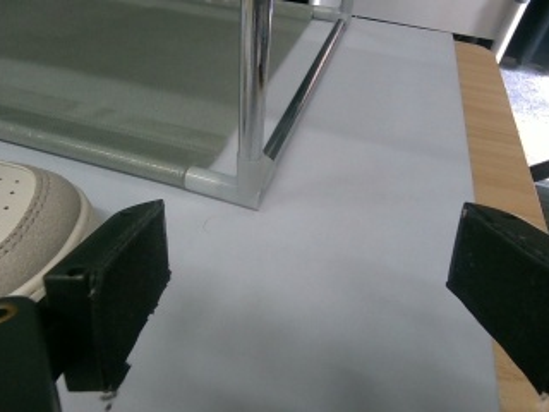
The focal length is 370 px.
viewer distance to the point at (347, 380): 12 cm
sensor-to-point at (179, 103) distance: 23 cm
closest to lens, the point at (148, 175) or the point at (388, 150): the point at (148, 175)
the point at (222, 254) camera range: 15 cm
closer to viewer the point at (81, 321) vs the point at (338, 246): the point at (81, 321)
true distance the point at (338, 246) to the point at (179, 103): 14 cm
